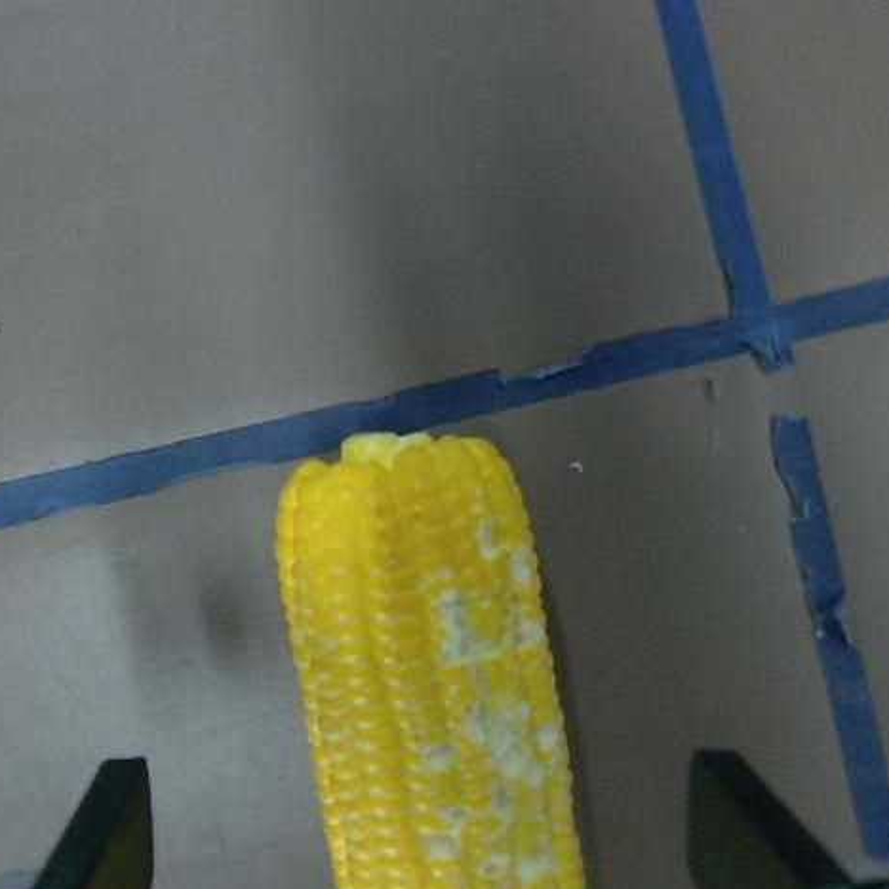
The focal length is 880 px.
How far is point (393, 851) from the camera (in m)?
0.16
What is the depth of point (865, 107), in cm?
20.6
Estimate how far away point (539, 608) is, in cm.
17.3
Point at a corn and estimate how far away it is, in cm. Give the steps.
Location: (404, 541)
Edges: (303, 700), (551, 660)
Size in pixels = sqrt((551 - 303)^2 + (700 - 660)^2) = 251 px
Real size: about 4.9 cm
Distance from the camera = focal length * real size / size in pixels = 880 * 4.9 / 251 = 17.2 cm
